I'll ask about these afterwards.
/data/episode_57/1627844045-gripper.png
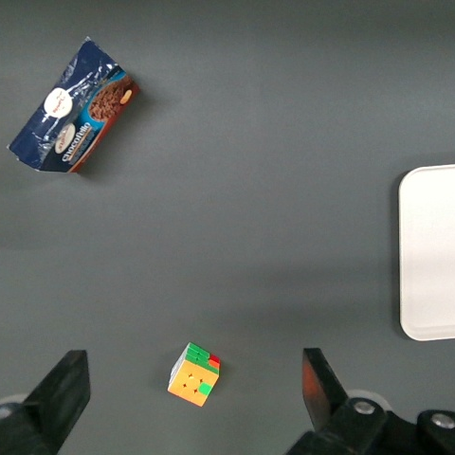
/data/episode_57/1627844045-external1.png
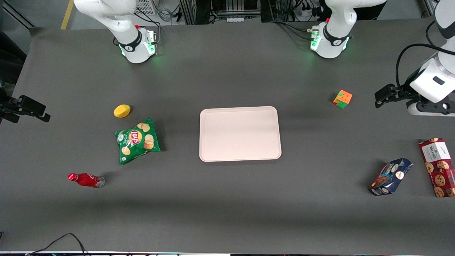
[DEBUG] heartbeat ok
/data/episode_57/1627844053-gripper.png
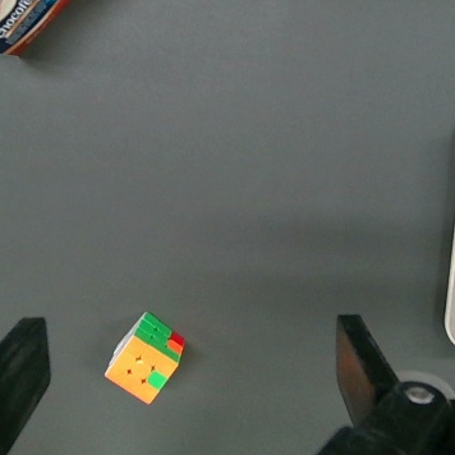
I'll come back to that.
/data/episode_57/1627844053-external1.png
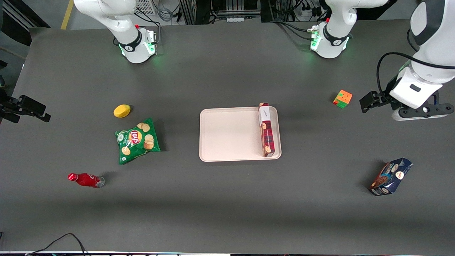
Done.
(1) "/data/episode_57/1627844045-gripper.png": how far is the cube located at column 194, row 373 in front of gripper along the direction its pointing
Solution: 0.330 meters
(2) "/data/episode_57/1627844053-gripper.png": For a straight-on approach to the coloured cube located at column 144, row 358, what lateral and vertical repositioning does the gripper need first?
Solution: left: 0.067 meters and down: 0.203 meters
